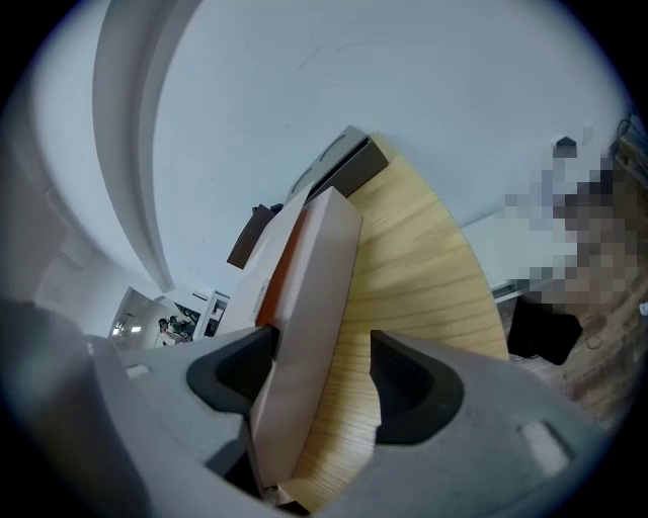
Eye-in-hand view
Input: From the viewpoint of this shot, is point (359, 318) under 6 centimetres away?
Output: no
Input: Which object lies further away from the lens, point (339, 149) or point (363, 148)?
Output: point (339, 149)
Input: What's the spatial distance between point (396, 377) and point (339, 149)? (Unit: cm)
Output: approx. 31.5 centimetres
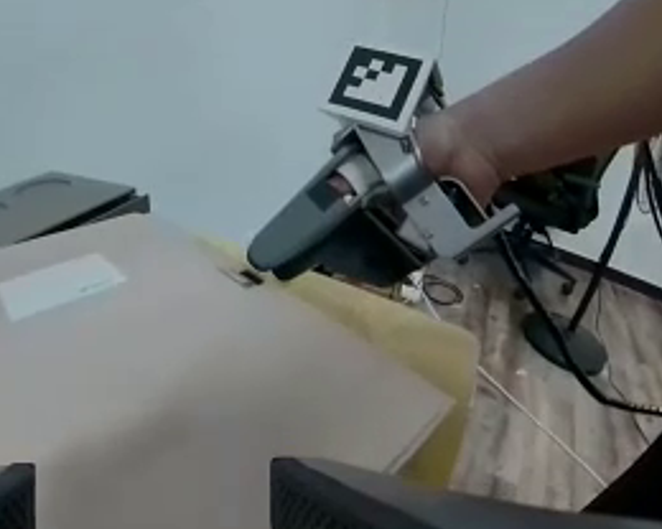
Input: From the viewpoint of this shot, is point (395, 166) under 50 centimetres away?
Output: yes
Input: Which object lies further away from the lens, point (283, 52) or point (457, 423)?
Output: point (283, 52)
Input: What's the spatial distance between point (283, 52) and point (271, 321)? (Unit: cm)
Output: approx. 103.9 centimetres
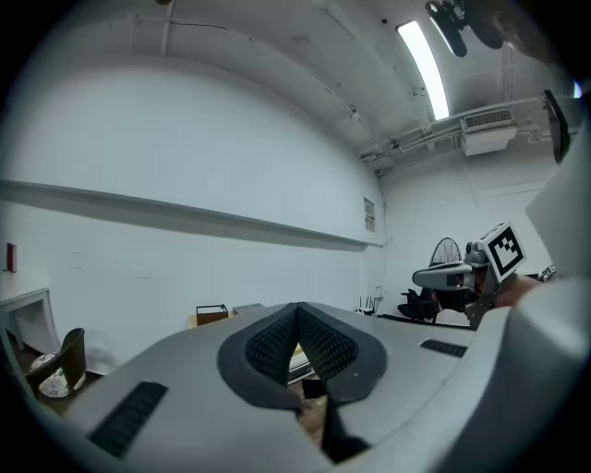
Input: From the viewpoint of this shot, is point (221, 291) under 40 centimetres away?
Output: no
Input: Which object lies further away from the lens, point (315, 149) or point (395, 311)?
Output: point (395, 311)
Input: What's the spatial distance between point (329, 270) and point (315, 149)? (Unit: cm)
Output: approx. 153.0 centimetres
